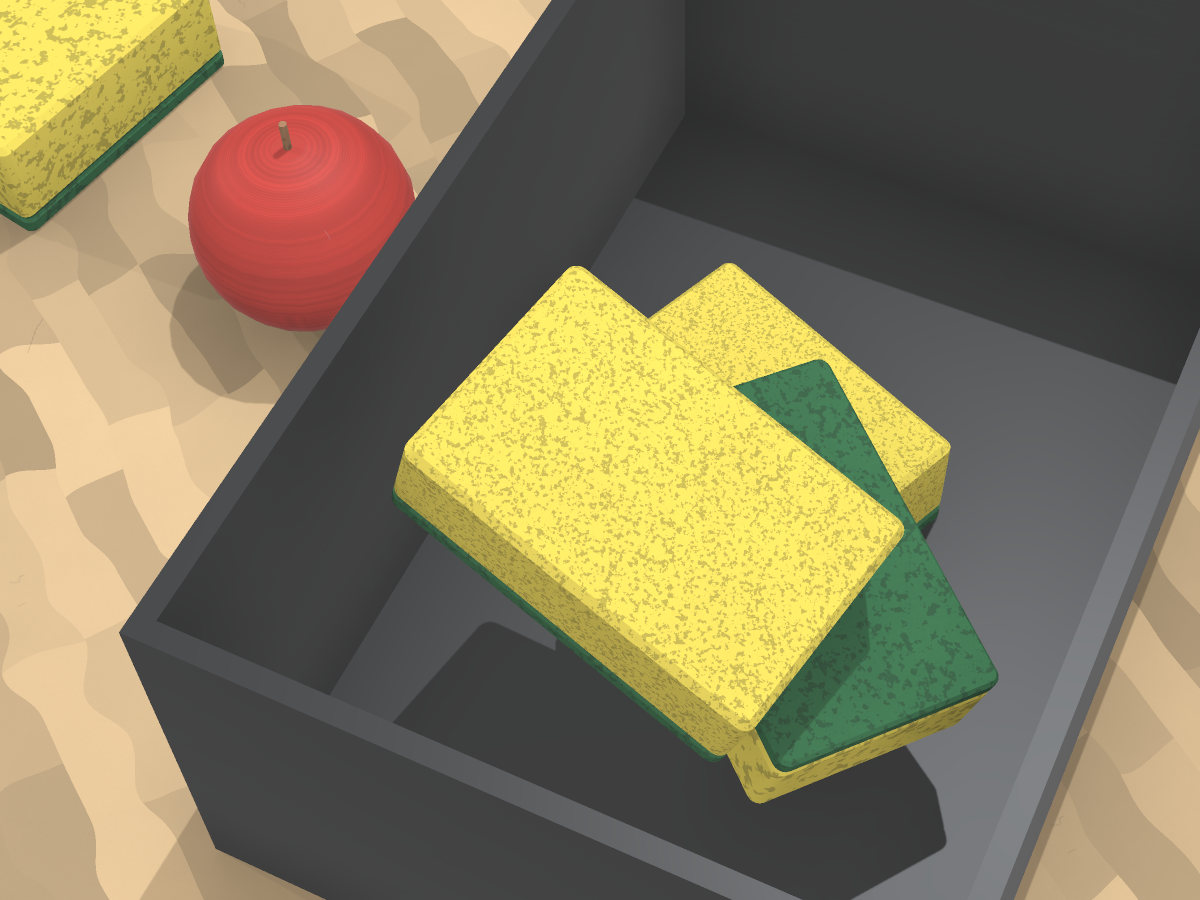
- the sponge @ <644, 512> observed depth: 500 mm
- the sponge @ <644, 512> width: 103 mm
